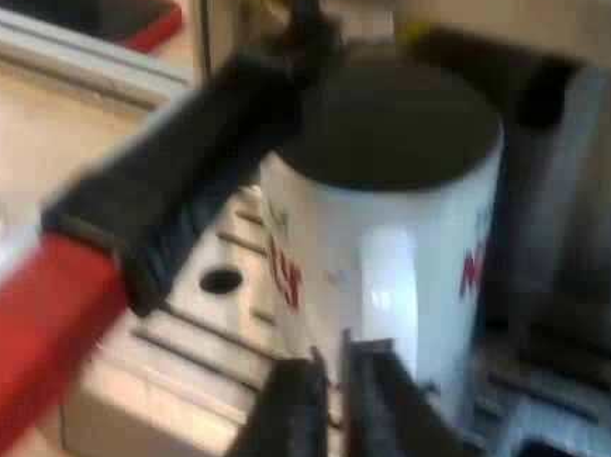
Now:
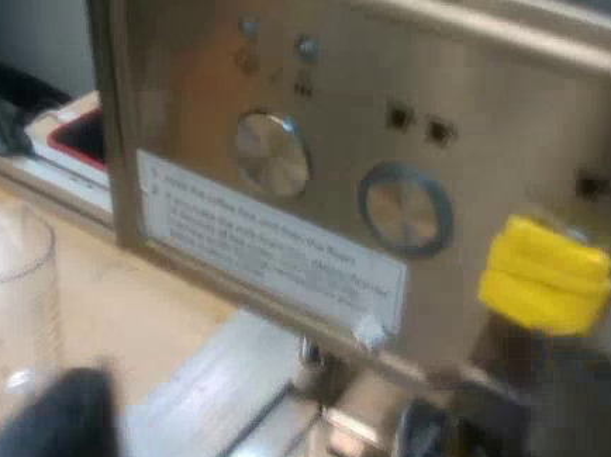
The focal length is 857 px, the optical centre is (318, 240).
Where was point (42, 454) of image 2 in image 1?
on the gripper
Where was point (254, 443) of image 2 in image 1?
hidden
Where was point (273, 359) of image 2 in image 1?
hidden
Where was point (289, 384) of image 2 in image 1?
hidden
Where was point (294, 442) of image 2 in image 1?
hidden
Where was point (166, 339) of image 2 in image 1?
hidden
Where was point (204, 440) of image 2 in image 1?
hidden
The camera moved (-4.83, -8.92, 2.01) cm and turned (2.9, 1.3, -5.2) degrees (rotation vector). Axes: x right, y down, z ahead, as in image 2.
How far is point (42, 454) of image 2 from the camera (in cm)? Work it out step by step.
In image 1: it moves with the camera, so can't triangulate
Depth ≈ 7.3 cm
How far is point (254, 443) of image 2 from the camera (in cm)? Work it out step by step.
In image 1: hidden, so can't triangulate
Depth ≈ 38.8 cm
